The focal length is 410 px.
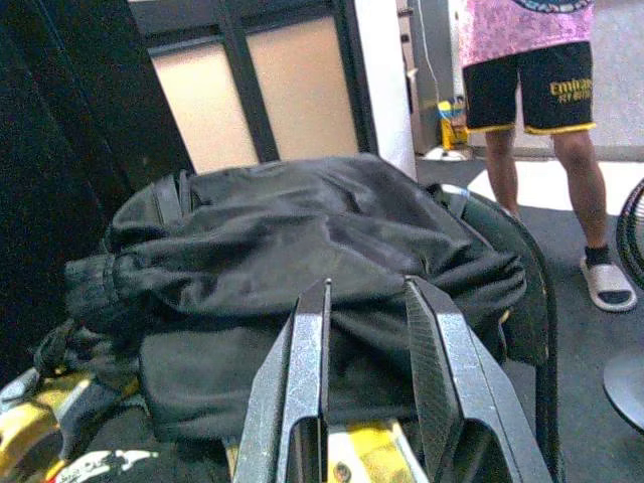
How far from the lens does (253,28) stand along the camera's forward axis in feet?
2.788

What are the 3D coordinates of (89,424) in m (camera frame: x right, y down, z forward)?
(-0.131, 0.105, 0.228)

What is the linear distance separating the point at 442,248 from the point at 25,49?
0.391 metres

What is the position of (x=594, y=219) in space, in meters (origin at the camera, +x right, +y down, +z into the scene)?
(0.716, -0.044, 1.071)

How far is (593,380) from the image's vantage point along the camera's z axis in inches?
35.69

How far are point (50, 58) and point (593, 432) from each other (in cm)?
106.6

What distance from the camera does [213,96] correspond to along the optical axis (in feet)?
2.719

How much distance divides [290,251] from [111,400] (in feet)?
0.438

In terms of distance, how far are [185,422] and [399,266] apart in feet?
0.427

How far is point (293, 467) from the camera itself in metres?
0.065

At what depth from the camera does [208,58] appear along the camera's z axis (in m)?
0.809

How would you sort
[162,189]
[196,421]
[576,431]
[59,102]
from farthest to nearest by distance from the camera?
[576,431], [59,102], [162,189], [196,421]

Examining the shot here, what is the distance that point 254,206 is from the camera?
27.7 cm

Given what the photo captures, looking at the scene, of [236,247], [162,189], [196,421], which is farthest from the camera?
[162,189]

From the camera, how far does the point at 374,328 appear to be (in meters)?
0.194

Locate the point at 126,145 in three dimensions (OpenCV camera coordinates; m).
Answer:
(-0.209, -0.097, 0.434)

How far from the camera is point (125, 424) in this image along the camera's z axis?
231 millimetres

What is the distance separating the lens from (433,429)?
0.078 m

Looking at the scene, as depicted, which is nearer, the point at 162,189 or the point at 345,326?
the point at 345,326

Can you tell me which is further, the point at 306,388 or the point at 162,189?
the point at 162,189

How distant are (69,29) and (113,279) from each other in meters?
0.303

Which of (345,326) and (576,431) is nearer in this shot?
(345,326)

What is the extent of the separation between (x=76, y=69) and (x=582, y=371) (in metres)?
1.096
